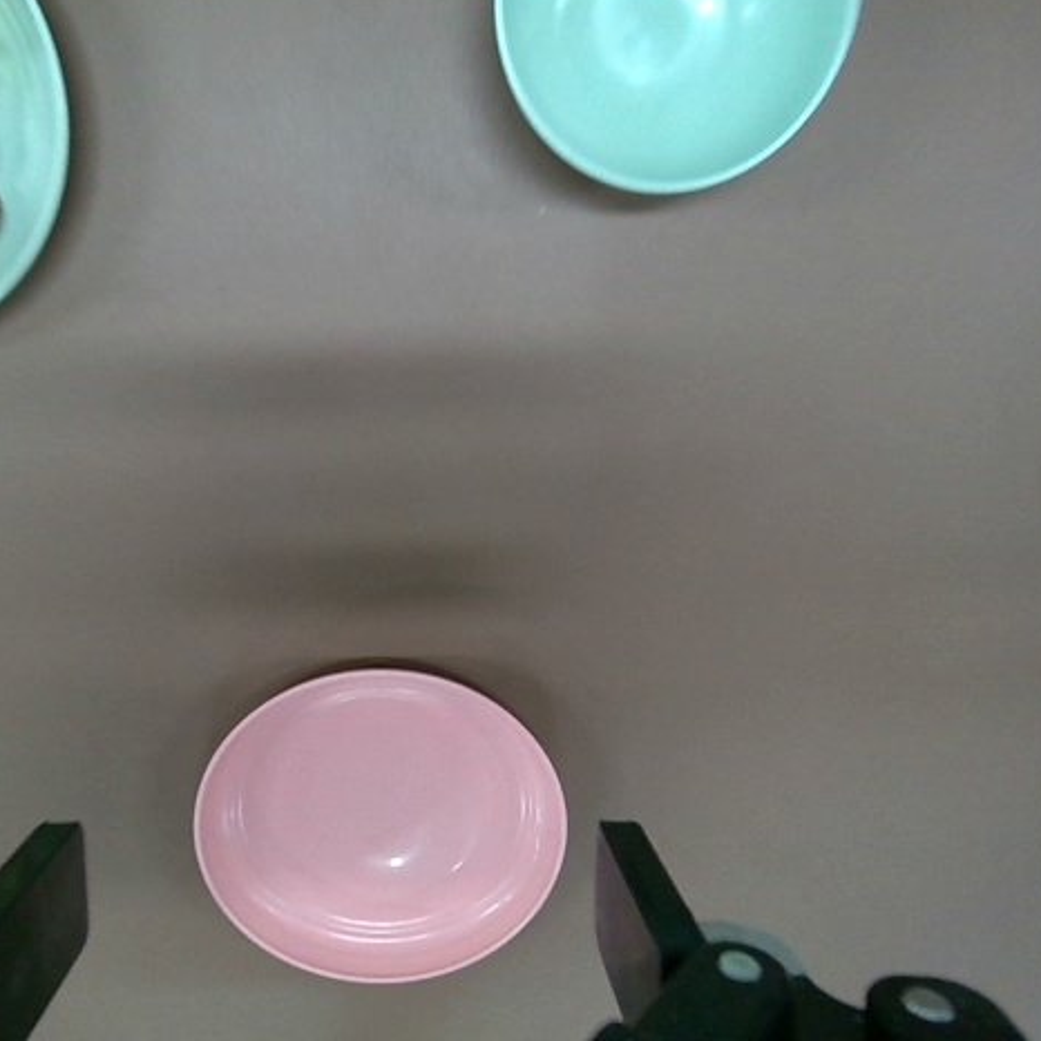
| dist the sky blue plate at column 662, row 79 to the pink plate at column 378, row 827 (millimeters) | 396 |
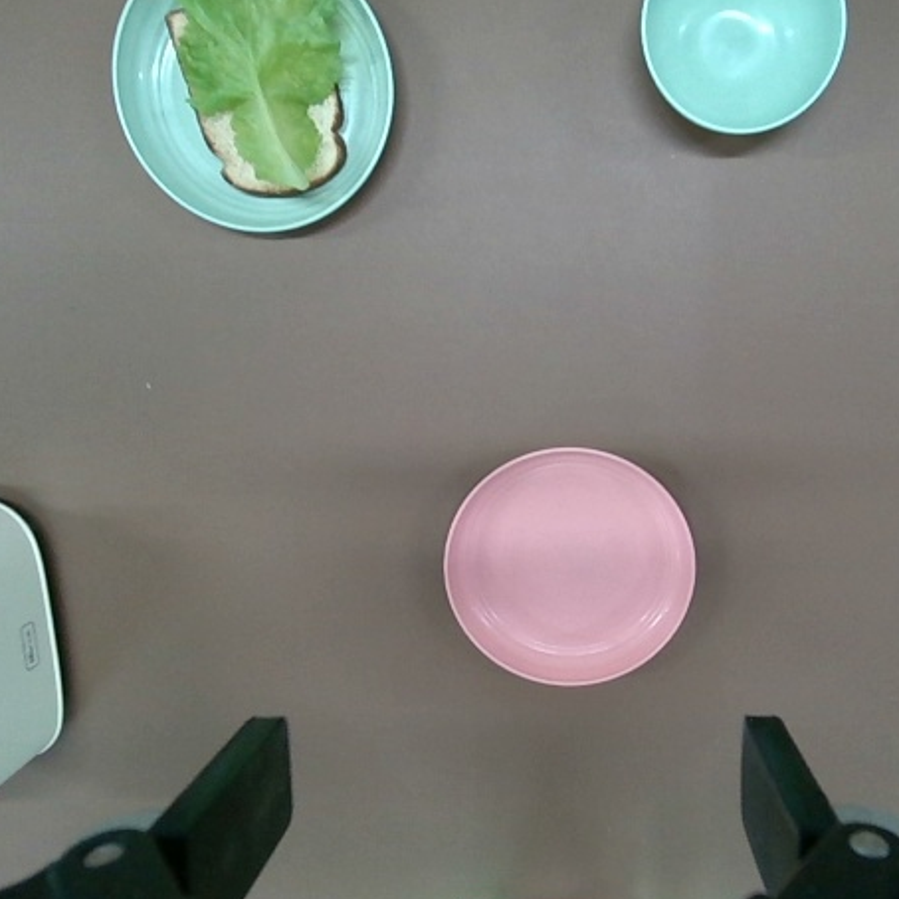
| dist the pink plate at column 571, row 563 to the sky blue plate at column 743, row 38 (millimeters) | 410 |
